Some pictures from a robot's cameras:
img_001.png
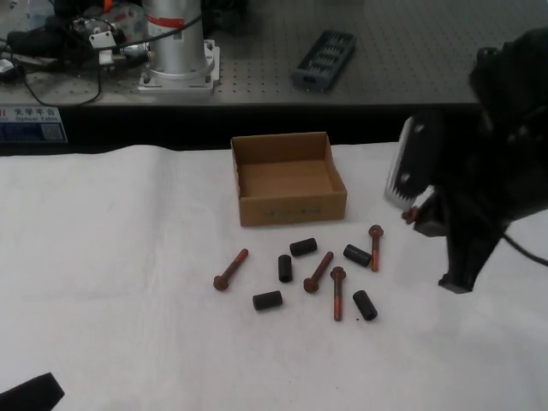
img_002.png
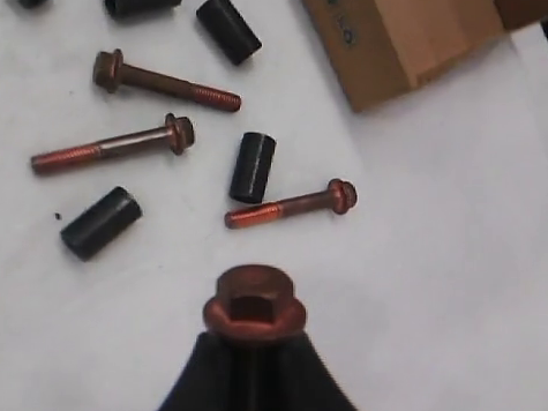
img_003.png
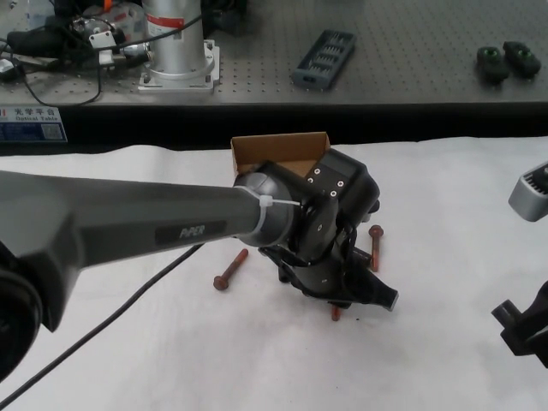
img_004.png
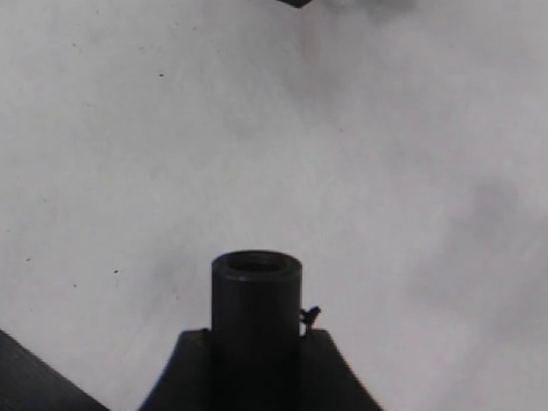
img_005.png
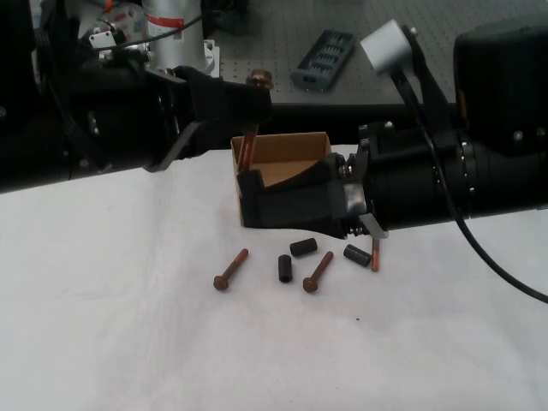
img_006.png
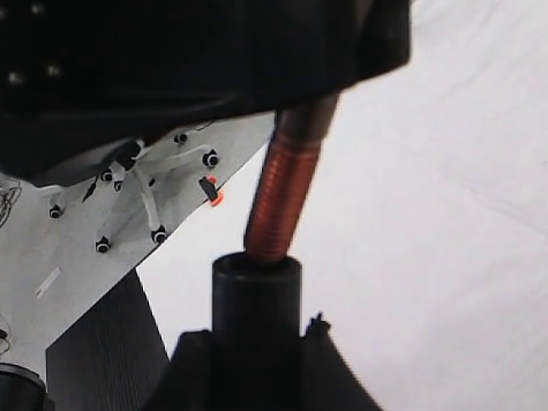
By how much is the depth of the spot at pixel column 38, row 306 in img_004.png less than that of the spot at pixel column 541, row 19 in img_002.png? 58 mm
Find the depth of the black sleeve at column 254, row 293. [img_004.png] about 104 mm
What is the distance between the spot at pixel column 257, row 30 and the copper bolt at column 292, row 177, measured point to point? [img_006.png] about 32 mm
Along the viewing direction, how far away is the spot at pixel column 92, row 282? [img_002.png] about 262 mm
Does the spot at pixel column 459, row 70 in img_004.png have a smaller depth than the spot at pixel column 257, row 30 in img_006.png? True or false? false
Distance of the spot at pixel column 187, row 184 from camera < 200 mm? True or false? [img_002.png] false
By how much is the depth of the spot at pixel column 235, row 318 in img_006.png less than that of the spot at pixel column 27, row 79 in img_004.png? 206 mm
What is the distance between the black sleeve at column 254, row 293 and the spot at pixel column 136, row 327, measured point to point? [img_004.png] about 216 mm
